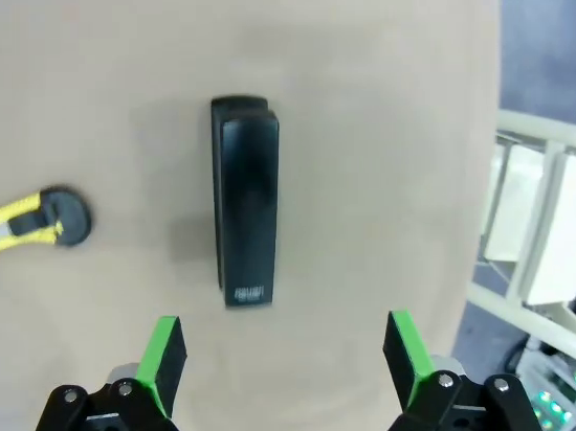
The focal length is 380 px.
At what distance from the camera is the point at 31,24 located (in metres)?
0.168

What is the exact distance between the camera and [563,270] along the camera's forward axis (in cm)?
64.0

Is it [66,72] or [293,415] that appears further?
[293,415]

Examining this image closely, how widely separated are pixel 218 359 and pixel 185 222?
106 millimetres

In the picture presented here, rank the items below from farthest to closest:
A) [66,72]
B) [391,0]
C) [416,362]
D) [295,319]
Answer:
[295,319]
[391,0]
[66,72]
[416,362]

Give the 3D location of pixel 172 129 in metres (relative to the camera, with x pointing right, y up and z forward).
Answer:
(-0.066, 0.050, 0.208)

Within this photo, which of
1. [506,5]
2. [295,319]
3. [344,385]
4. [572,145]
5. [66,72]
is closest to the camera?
[66,72]

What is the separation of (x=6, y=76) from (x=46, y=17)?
0.142 ft

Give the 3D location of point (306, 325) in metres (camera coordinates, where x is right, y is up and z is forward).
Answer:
(0.013, -0.080, 0.266)

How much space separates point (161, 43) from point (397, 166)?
0.168m

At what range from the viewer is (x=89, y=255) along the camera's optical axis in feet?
0.712

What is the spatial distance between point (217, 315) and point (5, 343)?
0.562 feet

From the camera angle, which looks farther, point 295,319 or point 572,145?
point 572,145

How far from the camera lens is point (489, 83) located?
24.5 centimetres

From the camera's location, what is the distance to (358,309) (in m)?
0.272

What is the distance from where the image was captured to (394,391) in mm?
310

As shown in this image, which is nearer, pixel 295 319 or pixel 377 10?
pixel 377 10

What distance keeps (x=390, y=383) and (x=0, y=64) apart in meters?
0.382

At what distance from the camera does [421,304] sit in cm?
28.7

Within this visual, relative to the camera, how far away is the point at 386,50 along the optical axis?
0.726 feet

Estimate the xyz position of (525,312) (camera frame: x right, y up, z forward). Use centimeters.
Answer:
(47.8, -19.5, 64.4)

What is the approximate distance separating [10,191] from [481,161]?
329 mm

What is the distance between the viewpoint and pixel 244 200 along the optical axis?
7.08 inches
